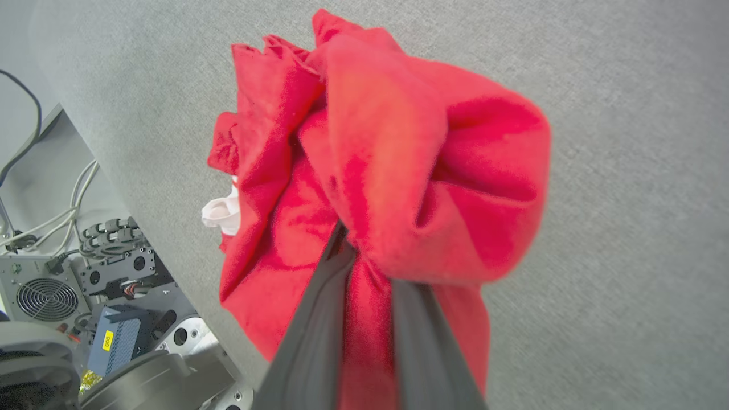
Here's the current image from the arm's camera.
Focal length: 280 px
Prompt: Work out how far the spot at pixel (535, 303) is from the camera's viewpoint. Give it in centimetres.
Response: I'd estimate 16.0 centimetres.

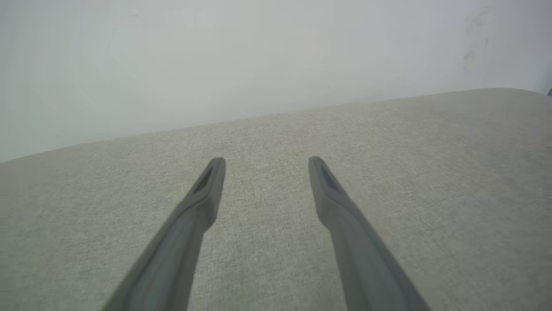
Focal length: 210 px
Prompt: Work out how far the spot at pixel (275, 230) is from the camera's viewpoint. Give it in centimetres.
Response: I'd estimate 16.6 centimetres.

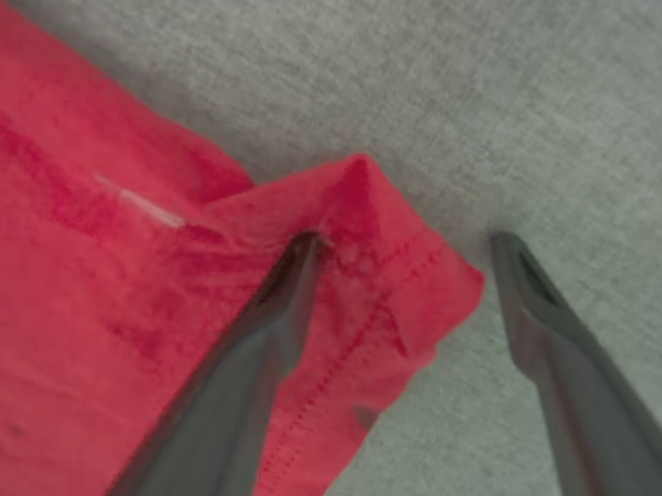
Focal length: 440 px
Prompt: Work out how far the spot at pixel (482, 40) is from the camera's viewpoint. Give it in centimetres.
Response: I'd estimate 7.9 centimetres.

